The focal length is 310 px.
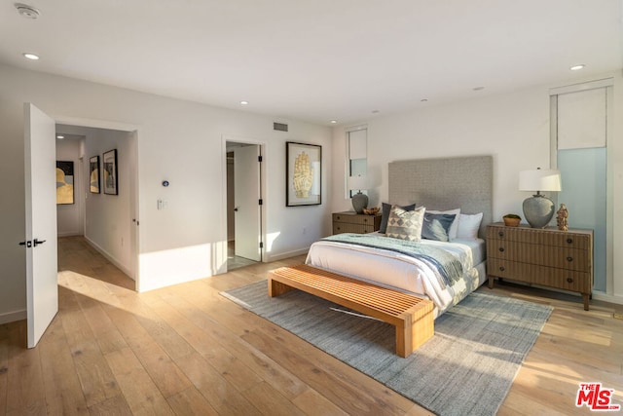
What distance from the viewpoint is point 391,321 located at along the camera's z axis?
2.43 m

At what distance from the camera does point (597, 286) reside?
3568 mm

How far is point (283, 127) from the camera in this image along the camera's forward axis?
549cm

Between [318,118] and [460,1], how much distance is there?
11.7 ft

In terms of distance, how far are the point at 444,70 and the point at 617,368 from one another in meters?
2.92

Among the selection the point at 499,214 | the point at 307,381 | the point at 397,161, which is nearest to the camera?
the point at 307,381

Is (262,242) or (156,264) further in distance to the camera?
(262,242)

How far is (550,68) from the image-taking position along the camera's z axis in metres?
3.27

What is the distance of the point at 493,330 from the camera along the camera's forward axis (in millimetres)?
2801

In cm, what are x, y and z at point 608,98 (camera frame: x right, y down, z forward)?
(329, -120, 342)

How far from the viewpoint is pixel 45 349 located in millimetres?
2562

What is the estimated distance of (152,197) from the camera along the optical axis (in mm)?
4027

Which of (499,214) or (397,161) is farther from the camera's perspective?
(397,161)

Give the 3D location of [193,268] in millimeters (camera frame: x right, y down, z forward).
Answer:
(-1702, 868, 4457)

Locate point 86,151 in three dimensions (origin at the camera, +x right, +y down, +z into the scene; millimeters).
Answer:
(-5098, -1277, 7008)

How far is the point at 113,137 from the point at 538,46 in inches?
229

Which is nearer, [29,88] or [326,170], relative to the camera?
[29,88]

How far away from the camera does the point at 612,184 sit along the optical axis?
3396mm

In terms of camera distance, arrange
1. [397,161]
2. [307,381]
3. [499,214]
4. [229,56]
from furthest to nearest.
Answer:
[397,161]
[499,214]
[229,56]
[307,381]

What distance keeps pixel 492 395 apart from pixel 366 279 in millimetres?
1472

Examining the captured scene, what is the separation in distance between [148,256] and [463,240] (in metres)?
4.15

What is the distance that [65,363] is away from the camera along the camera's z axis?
7.76 ft

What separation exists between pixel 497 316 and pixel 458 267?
579mm
